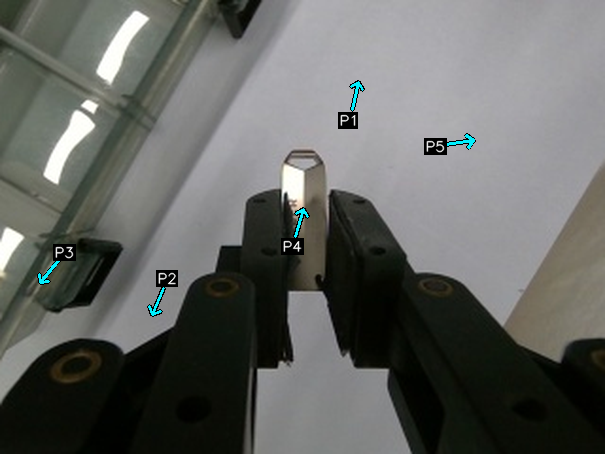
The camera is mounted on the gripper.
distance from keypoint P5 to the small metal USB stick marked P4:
0.110 m
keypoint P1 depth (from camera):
0.169 m
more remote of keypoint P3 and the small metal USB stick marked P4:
Keypoint P3
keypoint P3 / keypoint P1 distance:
0.137 m
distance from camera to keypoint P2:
0.164 m
